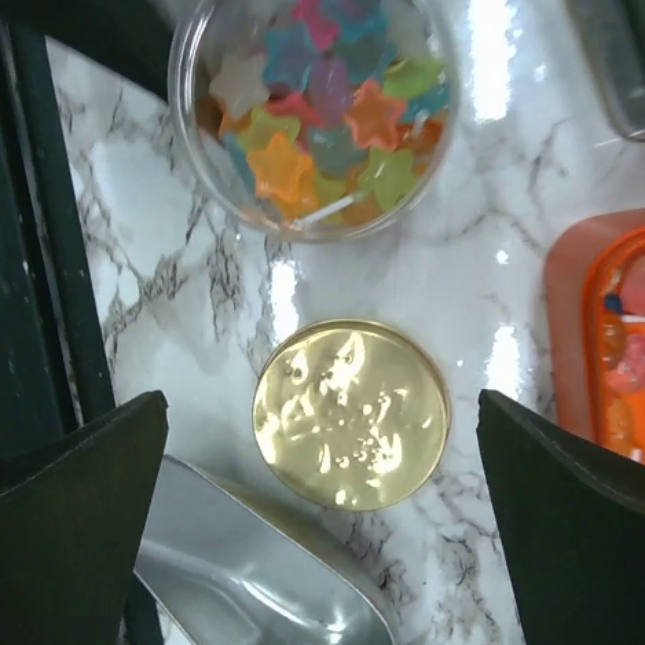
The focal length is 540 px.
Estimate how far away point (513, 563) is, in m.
0.12
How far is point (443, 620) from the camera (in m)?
0.26
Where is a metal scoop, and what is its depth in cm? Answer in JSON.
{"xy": [263, 585], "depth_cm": 26.7}
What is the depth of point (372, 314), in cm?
22.5
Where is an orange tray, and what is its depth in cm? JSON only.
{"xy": [572, 315], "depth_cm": 17.4}
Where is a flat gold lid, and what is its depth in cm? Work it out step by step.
Location: (348, 414)
Edges: (257, 383), (445, 446)
Span in the image = √((445 − 257)² + (446 − 383)²) = 198 px
Real span ≈ 8.2 cm
Distance = focal length × real span ÷ span in the image = 540 × 8.2 ÷ 198 = 22.4 cm
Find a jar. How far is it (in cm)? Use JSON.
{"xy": [319, 109], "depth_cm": 16.5}
